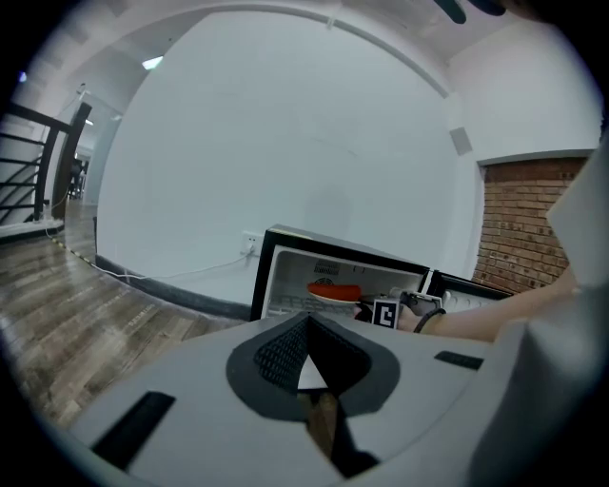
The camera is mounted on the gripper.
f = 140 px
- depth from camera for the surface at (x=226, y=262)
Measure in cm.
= 55
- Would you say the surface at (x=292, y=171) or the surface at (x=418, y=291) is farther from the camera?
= surface at (x=292, y=171)
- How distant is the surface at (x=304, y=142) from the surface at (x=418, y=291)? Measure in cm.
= 67
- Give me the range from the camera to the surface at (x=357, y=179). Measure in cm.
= 60
